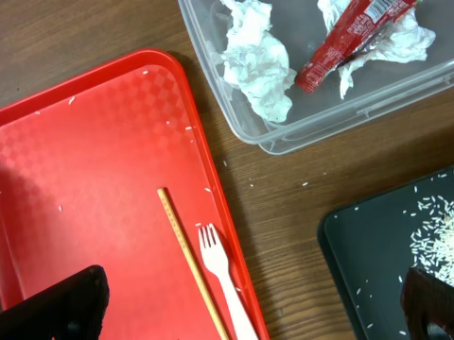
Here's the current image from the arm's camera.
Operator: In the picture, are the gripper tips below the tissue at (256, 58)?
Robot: yes
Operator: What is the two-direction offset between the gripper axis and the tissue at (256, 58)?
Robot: 0.0 inches to the right, 1.8 inches up
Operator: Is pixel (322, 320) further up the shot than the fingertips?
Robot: no
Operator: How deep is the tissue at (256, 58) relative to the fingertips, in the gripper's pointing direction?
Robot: 9.6 inches
